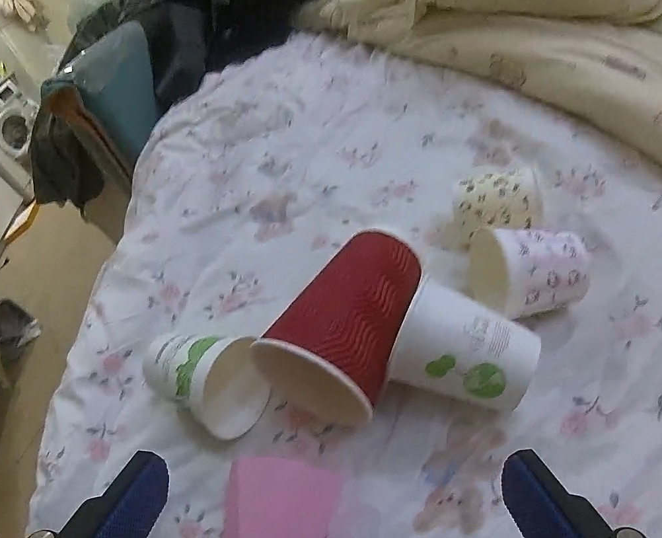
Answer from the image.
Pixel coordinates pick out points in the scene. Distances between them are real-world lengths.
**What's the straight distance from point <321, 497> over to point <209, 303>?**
0.217 meters

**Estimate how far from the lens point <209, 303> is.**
0.366 meters

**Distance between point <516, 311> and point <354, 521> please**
0.168 meters

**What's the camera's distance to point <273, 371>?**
0.251 meters

